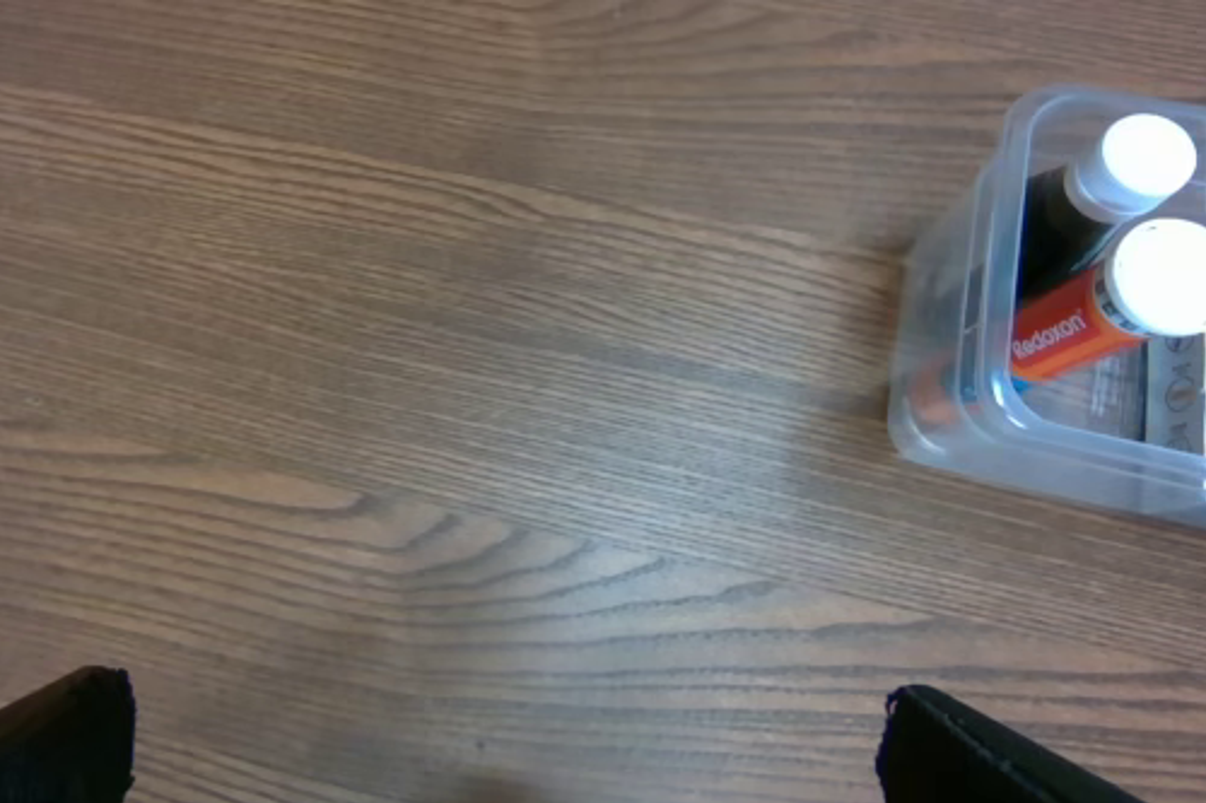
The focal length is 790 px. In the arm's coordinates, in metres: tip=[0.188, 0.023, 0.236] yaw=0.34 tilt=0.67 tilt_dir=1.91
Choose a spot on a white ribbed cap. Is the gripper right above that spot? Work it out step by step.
White ribbed cap: at (1137, 167)
Spot straight below the gripper: (501, 636)
Gap right in the picture ≈ 0.204 m
Gap up in the picture ≈ 0.153 m
Picture right, in the arm's axes = (cos(yaw), sin(yaw)) = (cos(0.34), sin(0.34)) = (0.943, 0.333)
Picture up, in the arm's axes = (-sin(yaw), cos(yaw)) = (-0.333, 0.943)
Move = gap right × picture right + gap up × picture up = 0.204 × (0.943, 0.333) + 0.153 × (-0.333, 0.943) = (0.141, 0.212) m
Target = tip + move = (0.188, 0.023) + (0.141, 0.212) = (0.329, 0.235) m
Distance to move = √(0.141² + 0.212²) = 0.255 m
Lined up (within 0.02 m)? 0.255 ≥ 0.02, so no
